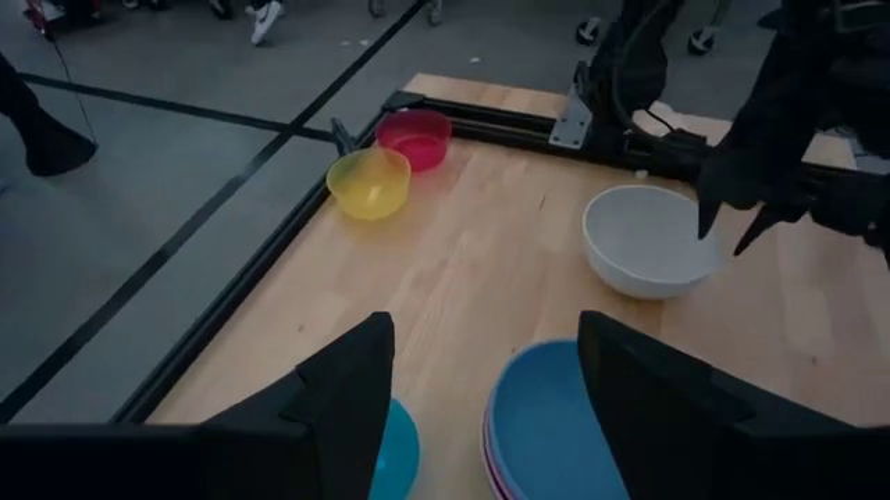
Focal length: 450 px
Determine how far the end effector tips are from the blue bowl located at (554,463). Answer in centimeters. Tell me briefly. The blue bowl located at (554,463) is located 28.7 cm from the end effector's fingertips.
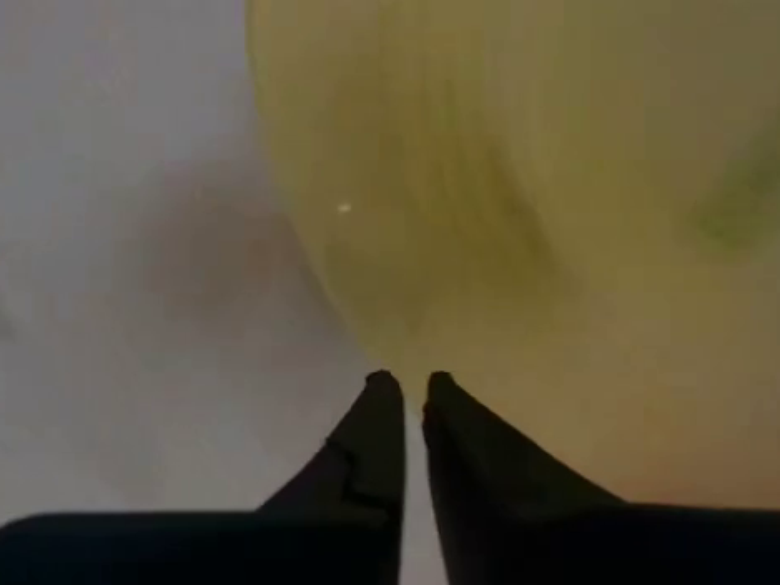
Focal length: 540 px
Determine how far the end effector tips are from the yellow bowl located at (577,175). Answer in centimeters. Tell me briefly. The yellow bowl located at (577,175) is located 5.3 cm from the end effector's fingertips.
